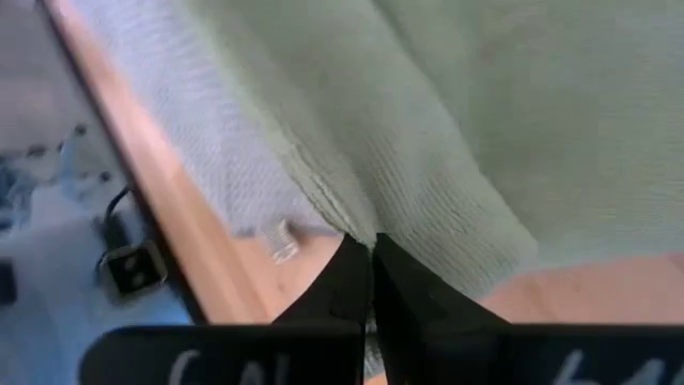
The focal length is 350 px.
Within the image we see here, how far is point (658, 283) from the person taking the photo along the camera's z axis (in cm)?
12.6

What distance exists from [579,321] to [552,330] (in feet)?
0.438

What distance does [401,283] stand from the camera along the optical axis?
7.4 cm

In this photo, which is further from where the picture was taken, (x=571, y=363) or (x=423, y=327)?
(x=423, y=327)

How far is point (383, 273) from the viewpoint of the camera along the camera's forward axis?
3.37 inches

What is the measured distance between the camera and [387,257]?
0.087m

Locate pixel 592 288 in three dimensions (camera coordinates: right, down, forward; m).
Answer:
(0.100, 0.038, 0.137)

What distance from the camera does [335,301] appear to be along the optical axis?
6.4 centimetres

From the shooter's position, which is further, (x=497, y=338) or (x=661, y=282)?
(x=661, y=282)

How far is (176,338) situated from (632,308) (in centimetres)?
16.1

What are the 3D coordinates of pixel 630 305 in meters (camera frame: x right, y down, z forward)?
(0.109, 0.043, 0.131)

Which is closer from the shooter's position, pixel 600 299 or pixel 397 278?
pixel 397 278

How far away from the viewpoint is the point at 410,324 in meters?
0.067

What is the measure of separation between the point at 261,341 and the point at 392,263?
53 millimetres

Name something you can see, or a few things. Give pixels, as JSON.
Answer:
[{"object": "green towel", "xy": [482, 127]}]

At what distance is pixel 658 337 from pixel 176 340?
0.048 metres

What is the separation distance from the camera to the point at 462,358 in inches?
1.92

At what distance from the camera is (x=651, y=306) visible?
0.127m
